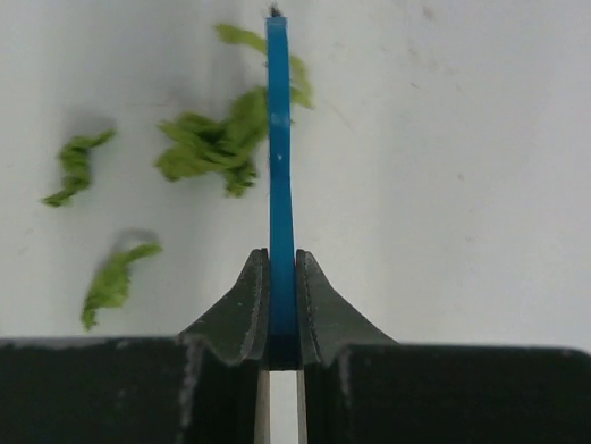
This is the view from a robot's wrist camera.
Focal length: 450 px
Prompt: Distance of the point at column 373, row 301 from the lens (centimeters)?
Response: about 35.2 centimeters

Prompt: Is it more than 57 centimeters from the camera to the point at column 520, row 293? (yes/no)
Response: no

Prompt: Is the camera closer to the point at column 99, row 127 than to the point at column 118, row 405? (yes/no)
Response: no

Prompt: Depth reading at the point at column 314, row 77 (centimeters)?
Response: about 32.9 centimeters

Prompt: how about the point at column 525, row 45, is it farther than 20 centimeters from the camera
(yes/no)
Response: yes

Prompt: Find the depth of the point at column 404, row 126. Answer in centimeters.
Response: about 33.9 centimeters

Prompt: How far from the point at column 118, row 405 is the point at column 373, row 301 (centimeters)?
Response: about 33.2 centimeters

